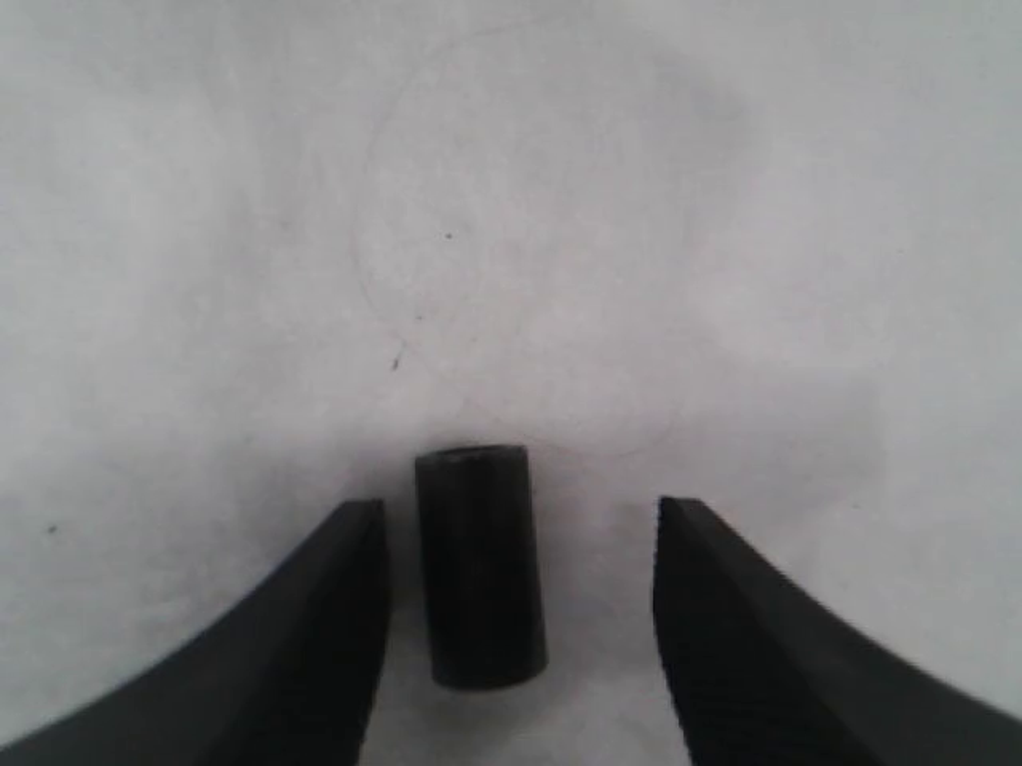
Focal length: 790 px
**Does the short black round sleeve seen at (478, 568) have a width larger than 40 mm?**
No.

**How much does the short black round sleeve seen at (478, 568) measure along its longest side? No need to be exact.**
Around 34 mm.

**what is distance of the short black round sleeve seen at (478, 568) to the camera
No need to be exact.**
Around 113 mm.

